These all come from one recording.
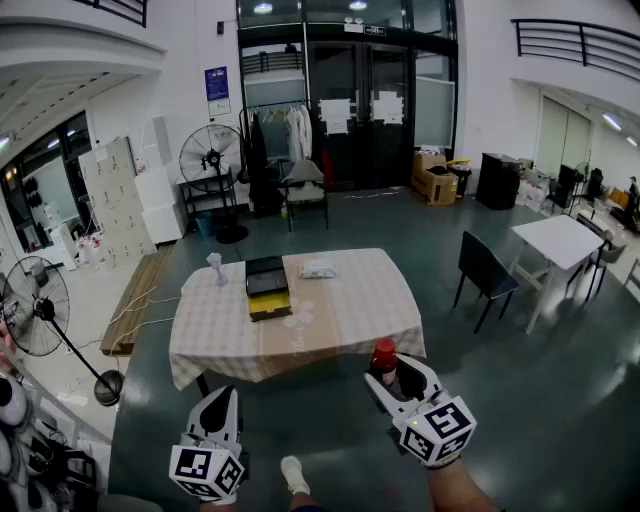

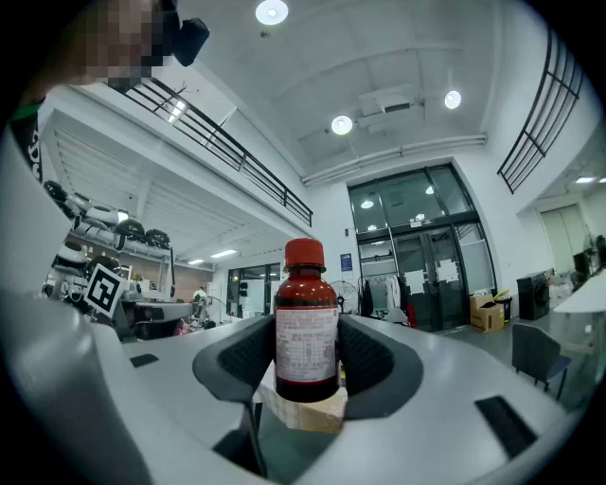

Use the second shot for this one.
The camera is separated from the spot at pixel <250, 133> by two hundred ninety-five centimetres.
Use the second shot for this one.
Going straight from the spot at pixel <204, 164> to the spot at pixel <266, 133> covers two hundred seventy-five centimetres.
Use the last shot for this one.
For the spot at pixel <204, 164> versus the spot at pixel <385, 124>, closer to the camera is the spot at pixel <204, 164>.
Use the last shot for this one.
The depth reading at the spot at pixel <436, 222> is three hundred thirteen centimetres.
